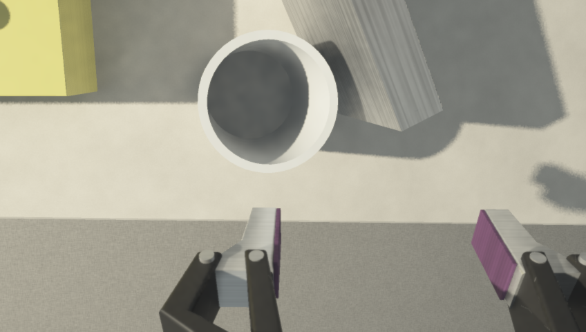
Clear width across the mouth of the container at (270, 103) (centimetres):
6.8
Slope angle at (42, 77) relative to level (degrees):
0
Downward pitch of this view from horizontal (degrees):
73
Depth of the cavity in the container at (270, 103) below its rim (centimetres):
9.7
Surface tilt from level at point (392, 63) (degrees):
0
